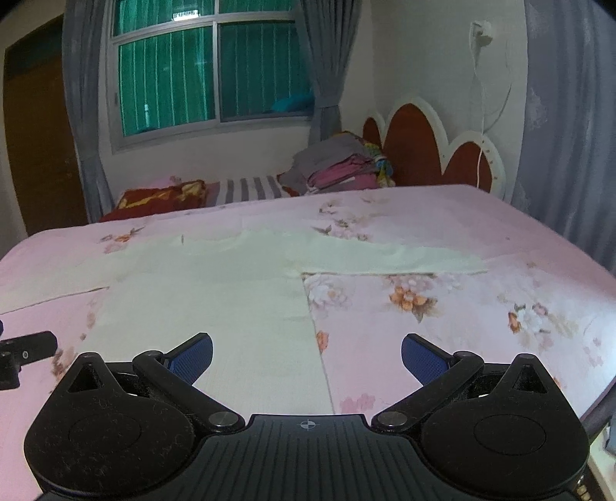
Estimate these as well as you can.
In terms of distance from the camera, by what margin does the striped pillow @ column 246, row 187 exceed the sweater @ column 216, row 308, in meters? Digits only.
1.42
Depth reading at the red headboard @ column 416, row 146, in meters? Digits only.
1.43
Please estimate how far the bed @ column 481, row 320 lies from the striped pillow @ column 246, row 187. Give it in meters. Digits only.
1.72
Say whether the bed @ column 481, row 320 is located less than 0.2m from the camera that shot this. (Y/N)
N
